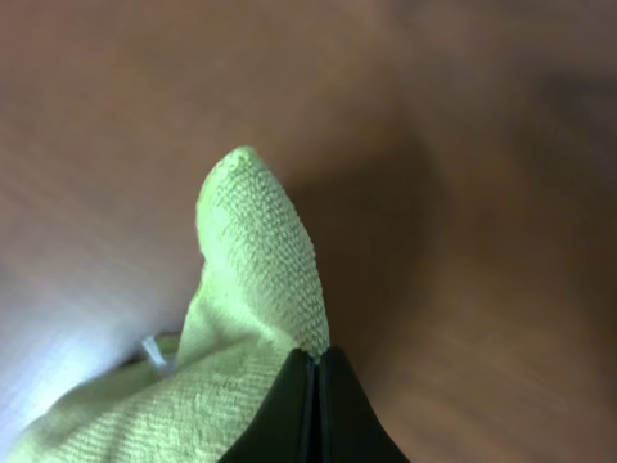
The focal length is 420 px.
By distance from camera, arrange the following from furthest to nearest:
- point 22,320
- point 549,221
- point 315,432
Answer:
point 549,221, point 22,320, point 315,432

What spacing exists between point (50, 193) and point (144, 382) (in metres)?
0.113

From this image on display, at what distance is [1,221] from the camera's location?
0.733 feet

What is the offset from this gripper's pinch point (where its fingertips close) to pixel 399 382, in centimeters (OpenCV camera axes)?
(4.9, 4.9, 13.5)

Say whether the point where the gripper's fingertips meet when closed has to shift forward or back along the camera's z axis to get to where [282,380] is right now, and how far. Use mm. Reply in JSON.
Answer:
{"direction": "back", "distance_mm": 19}

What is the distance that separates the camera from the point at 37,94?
0.230 metres

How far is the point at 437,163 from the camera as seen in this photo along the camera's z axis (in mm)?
242

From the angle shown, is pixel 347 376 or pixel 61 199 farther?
pixel 61 199

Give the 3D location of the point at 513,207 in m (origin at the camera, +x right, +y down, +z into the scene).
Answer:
(0.120, -0.014, 0.242)

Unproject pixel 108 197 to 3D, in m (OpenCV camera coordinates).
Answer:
(-0.109, -0.019, 0.228)

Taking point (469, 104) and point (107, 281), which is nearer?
point (107, 281)

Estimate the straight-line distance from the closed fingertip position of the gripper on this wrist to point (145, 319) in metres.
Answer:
0.156

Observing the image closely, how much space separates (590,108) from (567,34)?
4.9 cm

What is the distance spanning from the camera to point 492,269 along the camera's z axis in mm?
239

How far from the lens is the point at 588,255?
24.3 centimetres

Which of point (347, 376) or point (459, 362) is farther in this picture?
point (459, 362)

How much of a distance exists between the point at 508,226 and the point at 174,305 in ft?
0.638

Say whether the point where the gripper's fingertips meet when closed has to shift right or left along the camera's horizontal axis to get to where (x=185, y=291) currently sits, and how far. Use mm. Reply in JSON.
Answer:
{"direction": "left", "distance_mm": 67}

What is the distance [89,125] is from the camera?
9.09 inches

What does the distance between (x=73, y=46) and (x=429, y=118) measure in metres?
0.207

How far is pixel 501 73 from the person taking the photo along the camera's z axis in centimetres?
24.9

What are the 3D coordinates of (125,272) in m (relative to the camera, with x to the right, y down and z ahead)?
(-0.098, 0.022, 0.225)

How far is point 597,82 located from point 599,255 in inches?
4.19

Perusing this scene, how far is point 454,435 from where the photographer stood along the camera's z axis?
230 millimetres

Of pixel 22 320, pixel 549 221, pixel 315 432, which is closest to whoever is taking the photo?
pixel 315 432

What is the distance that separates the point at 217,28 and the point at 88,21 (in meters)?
0.073

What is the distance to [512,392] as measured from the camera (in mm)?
234
